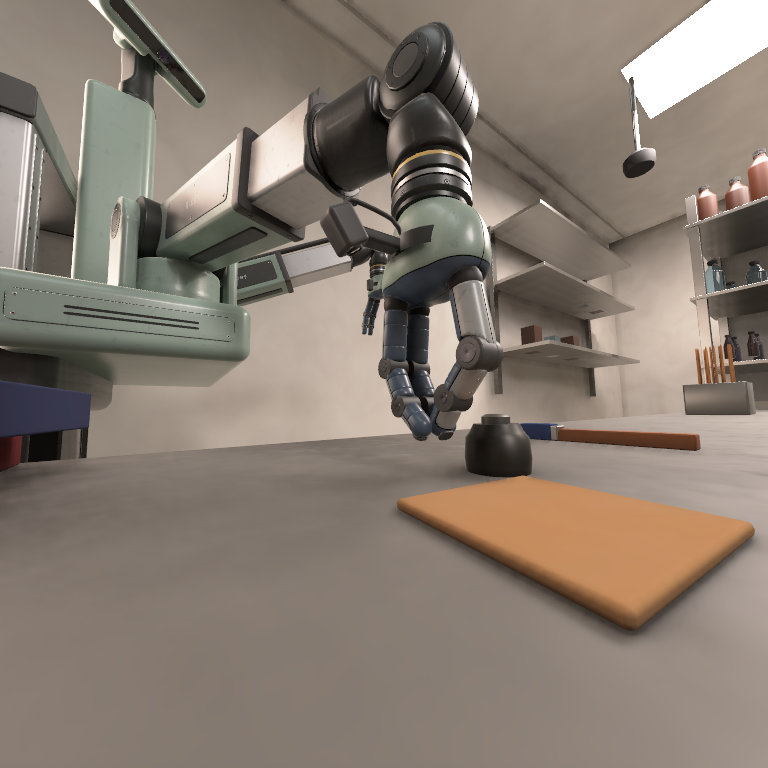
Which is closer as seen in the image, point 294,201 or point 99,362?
point 294,201

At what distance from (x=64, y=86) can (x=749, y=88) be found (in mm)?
4338

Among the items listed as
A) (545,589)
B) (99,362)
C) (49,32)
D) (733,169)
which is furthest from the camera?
(733,169)

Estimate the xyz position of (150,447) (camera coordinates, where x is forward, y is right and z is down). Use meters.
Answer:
(1.248, -0.972, 0.264)

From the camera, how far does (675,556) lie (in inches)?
3.16

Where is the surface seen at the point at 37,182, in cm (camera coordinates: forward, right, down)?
(44.0, -50.8, -29.5)

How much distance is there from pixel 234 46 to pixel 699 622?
2.518 m

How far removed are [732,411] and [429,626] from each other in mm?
1765

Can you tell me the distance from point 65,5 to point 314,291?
56.14 inches

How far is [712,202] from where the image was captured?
2.040 meters

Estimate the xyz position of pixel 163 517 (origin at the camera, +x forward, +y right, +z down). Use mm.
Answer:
(132, -97, 59)

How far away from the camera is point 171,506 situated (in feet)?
0.483

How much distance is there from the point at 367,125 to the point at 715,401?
170.2cm

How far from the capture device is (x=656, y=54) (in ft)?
6.677

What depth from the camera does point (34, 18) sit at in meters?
1.154

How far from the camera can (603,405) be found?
3878 millimetres

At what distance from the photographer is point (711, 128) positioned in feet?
8.583

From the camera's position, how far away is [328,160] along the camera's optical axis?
26.9cm

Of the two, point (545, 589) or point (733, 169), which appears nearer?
point (545, 589)

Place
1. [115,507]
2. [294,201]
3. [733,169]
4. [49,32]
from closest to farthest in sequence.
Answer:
[115,507] < [294,201] < [49,32] < [733,169]

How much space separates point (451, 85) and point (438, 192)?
0.079m

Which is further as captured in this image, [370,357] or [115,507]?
[370,357]

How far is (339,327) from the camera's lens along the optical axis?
1794 millimetres
